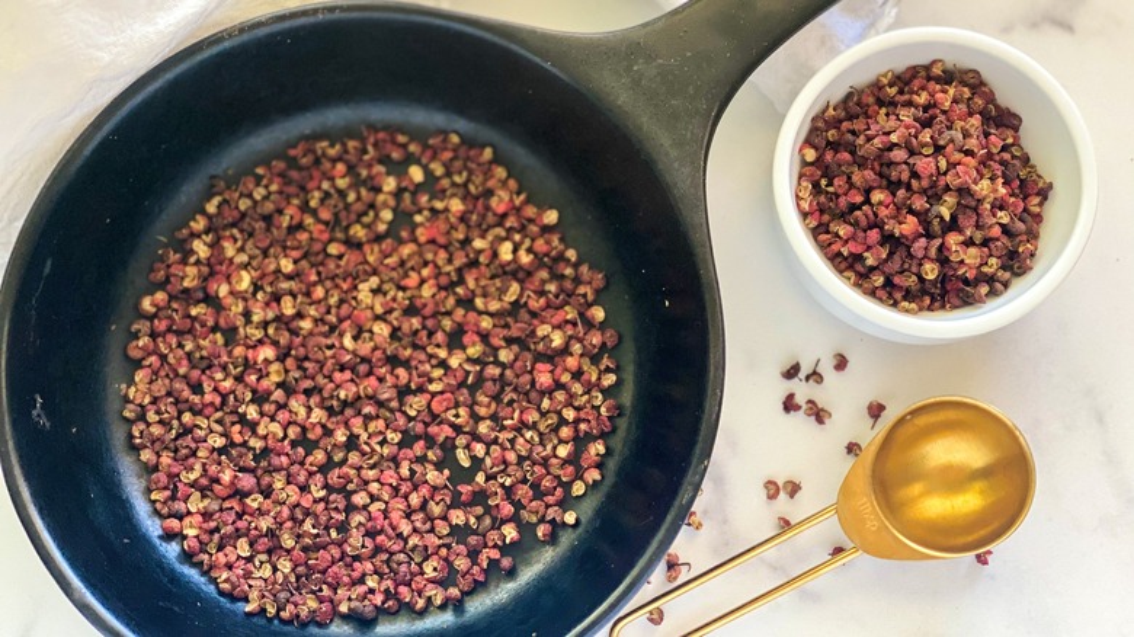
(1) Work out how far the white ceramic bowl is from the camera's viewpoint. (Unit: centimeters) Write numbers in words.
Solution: Forty-eight centimetres
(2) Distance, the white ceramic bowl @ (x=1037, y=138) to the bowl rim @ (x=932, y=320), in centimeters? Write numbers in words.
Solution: Six centimetres
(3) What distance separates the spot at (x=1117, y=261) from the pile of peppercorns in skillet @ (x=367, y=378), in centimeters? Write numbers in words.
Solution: Twenty-one centimetres
